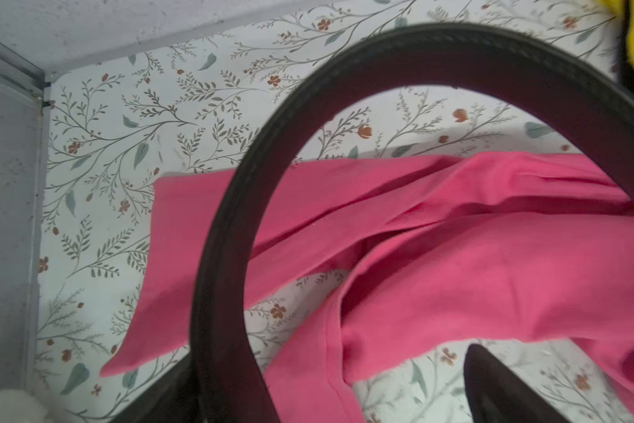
Distance from the jaw tips to the pink cloth at column 493, row 261 along the approach axis? Answer: 99 mm along the approach axis.
Which way is the pink cloth at column 493, row 261 from the fingertips, left or right, and how far? Answer: 115 mm right.
